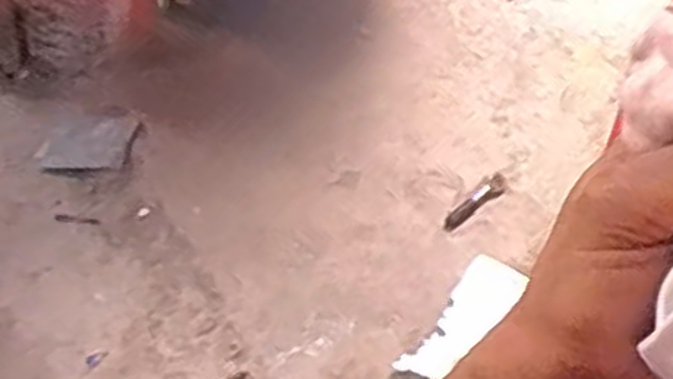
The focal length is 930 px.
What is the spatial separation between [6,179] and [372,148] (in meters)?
0.584

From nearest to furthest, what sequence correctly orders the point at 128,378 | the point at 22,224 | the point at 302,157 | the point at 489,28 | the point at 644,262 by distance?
1. the point at 644,262
2. the point at 128,378
3. the point at 22,224
4. the point at 302,157
5. the point at 489,28

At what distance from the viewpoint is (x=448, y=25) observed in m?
1.902

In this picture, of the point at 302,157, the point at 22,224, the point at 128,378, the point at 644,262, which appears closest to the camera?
the point at 644,262

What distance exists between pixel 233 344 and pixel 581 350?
40.18 inches

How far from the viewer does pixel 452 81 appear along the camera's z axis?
1733 mm

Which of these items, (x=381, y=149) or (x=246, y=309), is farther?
(x=381, y=149)

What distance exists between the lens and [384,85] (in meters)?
1.716

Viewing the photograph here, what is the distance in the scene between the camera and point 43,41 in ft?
5.265

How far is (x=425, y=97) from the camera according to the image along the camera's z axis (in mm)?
1688

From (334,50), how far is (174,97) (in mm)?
350

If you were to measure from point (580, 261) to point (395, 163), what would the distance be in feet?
4.209

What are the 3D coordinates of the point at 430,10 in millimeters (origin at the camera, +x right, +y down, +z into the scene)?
(199, -376, 1944)

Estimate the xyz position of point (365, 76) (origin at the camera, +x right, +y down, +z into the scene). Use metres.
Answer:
(0.054, -0.212, 1.741)

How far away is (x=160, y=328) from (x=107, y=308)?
8.2cm

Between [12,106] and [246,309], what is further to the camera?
[12,106]

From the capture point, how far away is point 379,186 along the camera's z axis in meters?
1.507

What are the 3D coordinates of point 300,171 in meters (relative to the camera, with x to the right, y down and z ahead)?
(-0.058, -0.028, 1.504)

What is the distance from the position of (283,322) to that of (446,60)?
28.28 inches

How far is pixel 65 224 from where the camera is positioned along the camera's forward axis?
4.595ft

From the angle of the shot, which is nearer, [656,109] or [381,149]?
[656,109]

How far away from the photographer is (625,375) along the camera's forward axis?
0.280 metres

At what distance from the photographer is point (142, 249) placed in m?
1.385
